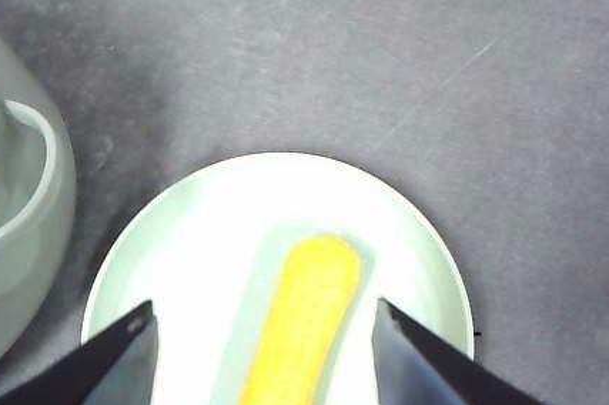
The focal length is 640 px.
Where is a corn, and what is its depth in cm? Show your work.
Pixel: (320, 273)
Opposite edges: (254, 357), (318, 378)
Span in the image = √((318 − 254)² + (378 − 357)²) = 67 px
True span ≈ 3.2 cm
Depth = focal length × true span / span in the image = 640 × 3.2 / 67 = 30.6 cm
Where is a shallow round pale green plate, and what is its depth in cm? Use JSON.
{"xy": [203, 251], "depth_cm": 36.9}
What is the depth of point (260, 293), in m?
0.359
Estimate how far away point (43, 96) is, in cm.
31.5
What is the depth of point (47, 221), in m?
0.316
